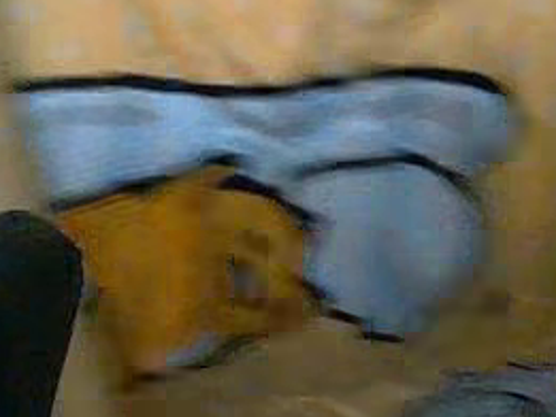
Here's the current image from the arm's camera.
What is the distance between the camera and pixel (47, 77)? Tell me briefly.
Depth: 35.2 cm.

If I drew a straight line from pixel (254, 60) to pixel (133, 279), how long would it be? Answer in a sentence.
They're about 11.2 cm apart.

What's the distance to pixel (450, 337) from the camera position? Answer in a sentence.
I'd estimate 41.9 cm.

Camera distance of pixel (450, 296)? Tell me briefly.
About 39.8 cm.

How far off is pixel (133, 279) from whoever took this picture? Answer in a sentence.
The depth is 38.1 cm.

Pixel (86, 9) — depth? Answer in a sentence.
It's about 35.4 cm away.

